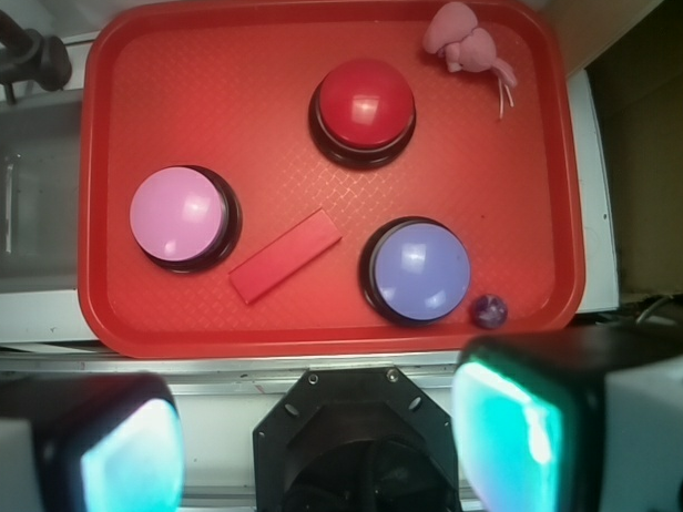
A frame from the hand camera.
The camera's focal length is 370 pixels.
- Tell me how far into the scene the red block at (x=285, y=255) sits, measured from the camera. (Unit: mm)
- Its depth is about 289 millimetres.
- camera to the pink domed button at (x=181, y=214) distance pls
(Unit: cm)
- About 26.4 centimetres from the camera.
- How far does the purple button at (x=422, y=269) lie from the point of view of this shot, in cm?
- About 26.9 centimetres from the camera.
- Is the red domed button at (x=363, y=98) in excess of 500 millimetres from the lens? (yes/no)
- no
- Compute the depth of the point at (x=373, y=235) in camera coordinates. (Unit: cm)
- Depth: 29.5 centimetres.
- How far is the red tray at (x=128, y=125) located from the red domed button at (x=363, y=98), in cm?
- I'd say 20.4 centimetres.
